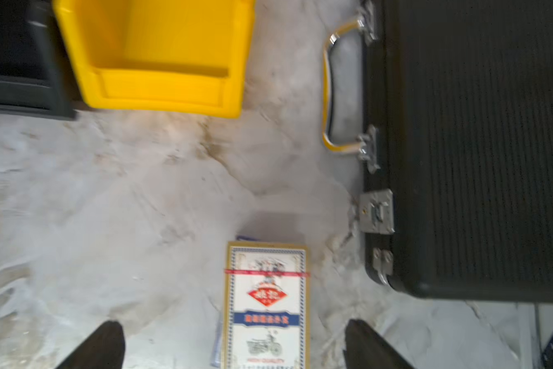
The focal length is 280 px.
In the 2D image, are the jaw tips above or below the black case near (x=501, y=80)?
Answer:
below
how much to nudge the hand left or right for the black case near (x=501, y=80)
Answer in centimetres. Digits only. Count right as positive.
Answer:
18.5
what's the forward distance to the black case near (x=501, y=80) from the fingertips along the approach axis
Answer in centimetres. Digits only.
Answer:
14.1
